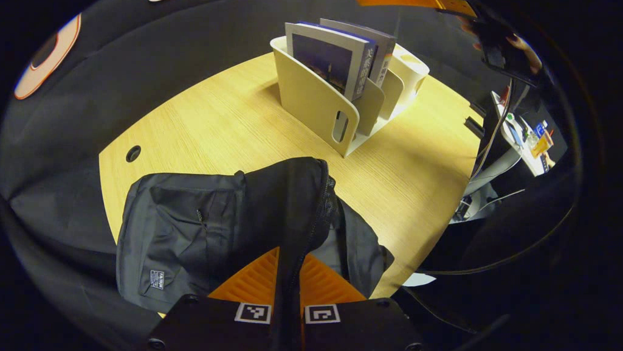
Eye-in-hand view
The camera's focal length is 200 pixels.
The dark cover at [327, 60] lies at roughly 10.3 in from the camera.
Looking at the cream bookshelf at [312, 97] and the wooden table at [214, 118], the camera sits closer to the cream bookshelf.
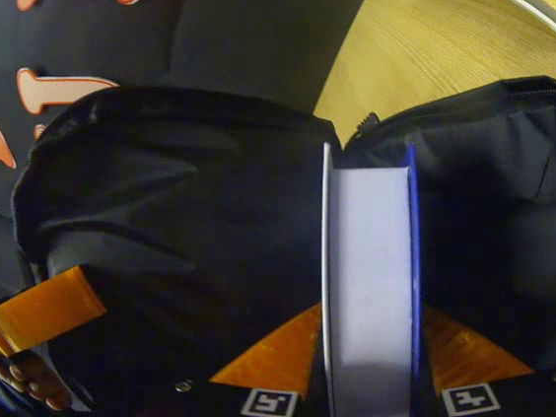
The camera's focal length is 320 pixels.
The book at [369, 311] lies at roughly 4.0 in from the camera.
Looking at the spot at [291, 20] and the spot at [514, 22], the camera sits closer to the spot at [514, 22].
